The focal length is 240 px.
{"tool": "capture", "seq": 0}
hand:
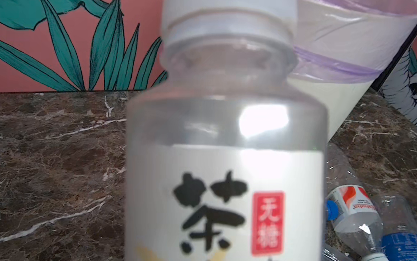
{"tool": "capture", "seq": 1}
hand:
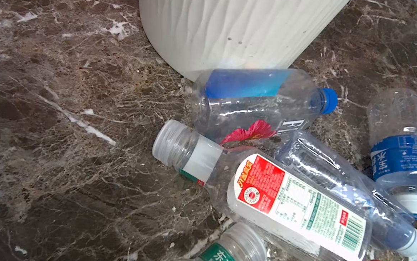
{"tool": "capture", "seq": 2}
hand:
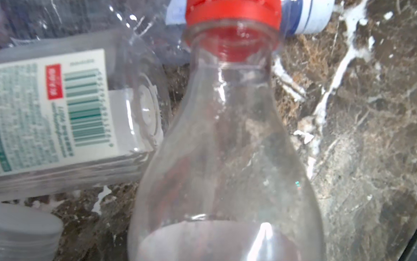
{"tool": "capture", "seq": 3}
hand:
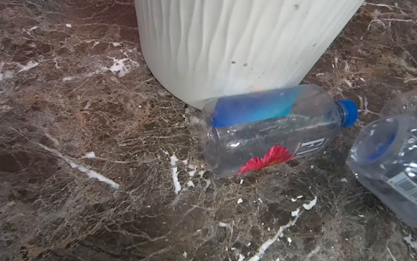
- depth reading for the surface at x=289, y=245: 22.2 centimeters
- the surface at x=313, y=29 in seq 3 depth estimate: 19.7 centimeters
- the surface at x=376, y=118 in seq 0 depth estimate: 67.2 centimeters
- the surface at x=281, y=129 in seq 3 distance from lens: 21.7 centimeters
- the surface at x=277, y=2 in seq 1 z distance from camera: 20.0 centimeters
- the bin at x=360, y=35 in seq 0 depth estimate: 20.8 centimeters
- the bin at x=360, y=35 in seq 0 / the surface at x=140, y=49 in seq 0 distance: 48.1 centimeters
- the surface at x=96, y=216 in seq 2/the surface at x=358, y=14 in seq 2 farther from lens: the surface at x=358, y=14 in seq 2
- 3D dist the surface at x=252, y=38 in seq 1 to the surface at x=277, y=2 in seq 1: 3.8 centimeters
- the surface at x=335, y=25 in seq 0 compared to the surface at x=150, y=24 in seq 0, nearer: the surface at x=335, y=25 in seq 0
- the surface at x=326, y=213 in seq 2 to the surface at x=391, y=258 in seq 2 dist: 5.1 centimeters
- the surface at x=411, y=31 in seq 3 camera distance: 48.1 centimeters
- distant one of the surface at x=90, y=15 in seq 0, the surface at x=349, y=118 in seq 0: the surface at x=349, y=118 in seq 0
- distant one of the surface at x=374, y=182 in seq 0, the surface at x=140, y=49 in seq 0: the surface at x=140, y=49 in seq 0
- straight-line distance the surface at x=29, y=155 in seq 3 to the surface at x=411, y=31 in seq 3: 65.2 centimeters
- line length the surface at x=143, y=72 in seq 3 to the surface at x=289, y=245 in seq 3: 24.2 centimeters
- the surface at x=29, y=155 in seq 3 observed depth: 22.6 centimeters
